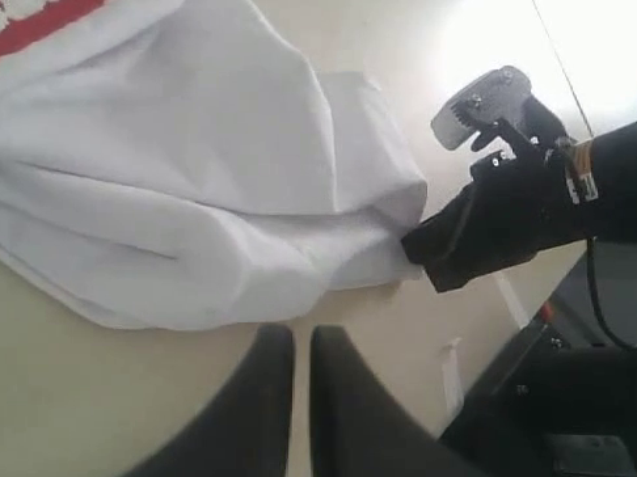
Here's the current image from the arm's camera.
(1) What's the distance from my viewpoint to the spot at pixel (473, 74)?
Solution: 657mm
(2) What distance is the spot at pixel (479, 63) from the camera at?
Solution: 668mm
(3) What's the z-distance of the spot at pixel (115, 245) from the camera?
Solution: 327mm
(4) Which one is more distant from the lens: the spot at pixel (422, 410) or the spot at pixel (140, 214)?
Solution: The spot at pixel (422, 410)
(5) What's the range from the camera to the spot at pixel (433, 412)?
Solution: 500mm
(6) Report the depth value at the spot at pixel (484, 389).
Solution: 533mm
